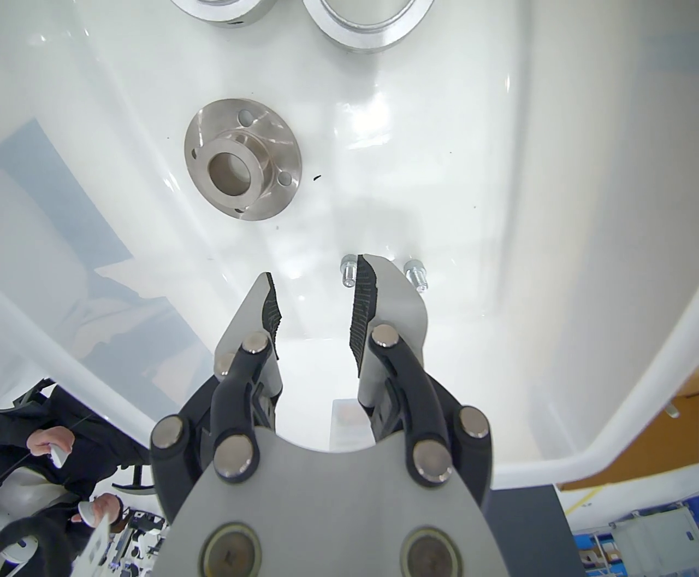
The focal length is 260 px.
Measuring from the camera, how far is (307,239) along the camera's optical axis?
0.156m

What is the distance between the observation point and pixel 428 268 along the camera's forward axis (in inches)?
6.34

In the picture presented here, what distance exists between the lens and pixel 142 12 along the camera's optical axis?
97 millimetres

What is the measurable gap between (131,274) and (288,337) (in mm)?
120

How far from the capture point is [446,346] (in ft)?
0.666

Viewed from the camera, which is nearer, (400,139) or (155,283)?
(400,139)

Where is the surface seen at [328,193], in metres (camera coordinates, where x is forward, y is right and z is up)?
(0.138, -0.003, 0.045)

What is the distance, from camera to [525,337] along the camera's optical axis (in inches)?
7.28

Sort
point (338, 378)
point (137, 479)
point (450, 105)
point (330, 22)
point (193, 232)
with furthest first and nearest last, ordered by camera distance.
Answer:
point (137, 479) → point (338, 378) → point (193, 232) → point (450, 105) → point (330, 22)

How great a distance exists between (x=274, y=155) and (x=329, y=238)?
0.053 m

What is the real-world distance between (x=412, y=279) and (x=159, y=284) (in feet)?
0.569

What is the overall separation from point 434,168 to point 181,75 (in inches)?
4.79

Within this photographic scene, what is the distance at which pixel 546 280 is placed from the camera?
0.521 feet

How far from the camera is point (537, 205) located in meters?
0.132

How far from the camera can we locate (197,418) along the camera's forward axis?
2.81 inches

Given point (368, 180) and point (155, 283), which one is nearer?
point (368, 180)

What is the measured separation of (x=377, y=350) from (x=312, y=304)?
10.9cm

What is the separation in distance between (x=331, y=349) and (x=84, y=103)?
0.212 meters

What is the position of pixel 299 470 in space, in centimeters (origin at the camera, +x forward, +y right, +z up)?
(5.5, -0.7, -4.2)

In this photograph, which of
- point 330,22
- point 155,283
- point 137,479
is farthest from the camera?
point 137,479

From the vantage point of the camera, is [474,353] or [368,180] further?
[474,353]

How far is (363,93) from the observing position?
0.359 feet

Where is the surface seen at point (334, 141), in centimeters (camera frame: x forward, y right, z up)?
(12.2, 0.1, 6.5)
